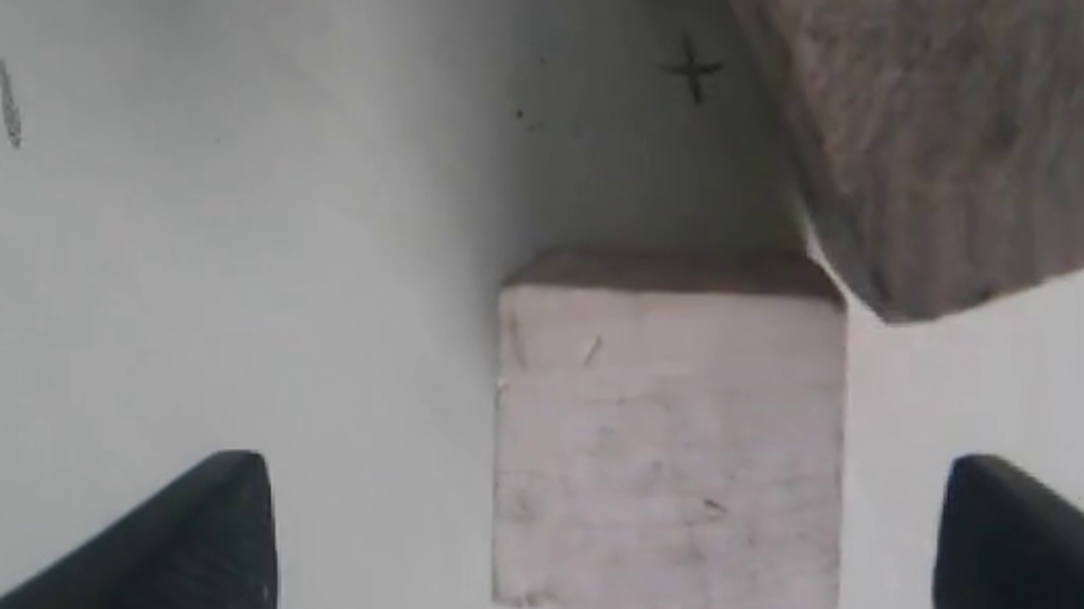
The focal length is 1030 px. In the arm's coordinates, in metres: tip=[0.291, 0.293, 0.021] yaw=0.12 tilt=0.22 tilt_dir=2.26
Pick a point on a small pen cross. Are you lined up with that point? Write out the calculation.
Small pen cross: pixel (690, 66)
Where the gripper would land: (617, 531)
Gap right in the image ≈ 0.005 m
Gap up in the image ≈ 0.054 m
Image right, in the arm's axes = (cos(yaw), sin(yaw)) = (cos(0.12), sin(0.12)) = (0.993, 0.120)
Image up, in the arm's axes = (-sin(yaw), cos(yaw)) = (-0.120, 0.993)
Move = gap right × image right + gap up × image up = 0.005 × (0.993, 0.120) + 0.054 × (-0.120, 0.993) = (-0.002, 0.054) m
Goal = tip + move = (0.291, 0.293) + (-0.002, 0.054) = (0.289, 0.347) m
Distance to move = √((-0.002)² + 0.054²) = 0.054 m
Lined up (within 0.02 m)? 0.054 ≥ 0.02, so no
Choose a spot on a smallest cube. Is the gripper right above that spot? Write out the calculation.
Smallest cube: pixel (671, 437)
Where the gripper would land: (617, 531)
Gap right in the image ≈ 0.005 m
Gap up in the image ≈ 0.011 m
Image right, in the arm's axes = (cos(yaw), sin(yaw)) = (cos(0.12), sin(0.12)) = (0.993, 0.120)
Image up, in the arm's axes = (-sin(yaw), cos(yaw)) = (-0.120, 0.993)
Move = gap right × image right + gap up × image up = 0.005 × (0.993, 0.120) + 0.011 × (-0.120, 0.993) = (0.004, 0.012) m
Goal = tip + move = (0.291, 0.293) + (0.004, 0.012) = (0.295, 0.305) m
Distance to move = √(0.004² + 0.012²) = 0.013 m
Lined up (within 0.02 m)? 0.013 < 0.02, so yes
